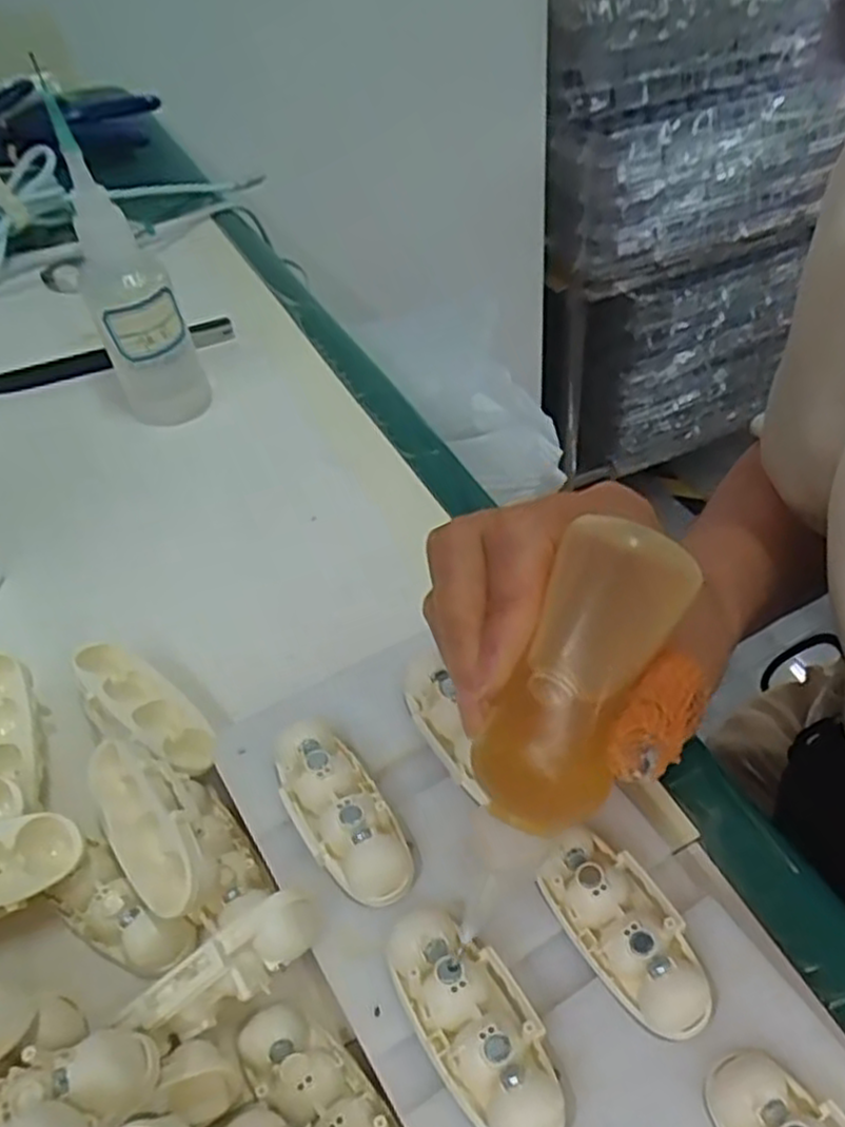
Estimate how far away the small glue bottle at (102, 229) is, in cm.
34.3
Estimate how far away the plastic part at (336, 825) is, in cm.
23.1
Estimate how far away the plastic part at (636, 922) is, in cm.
20.8
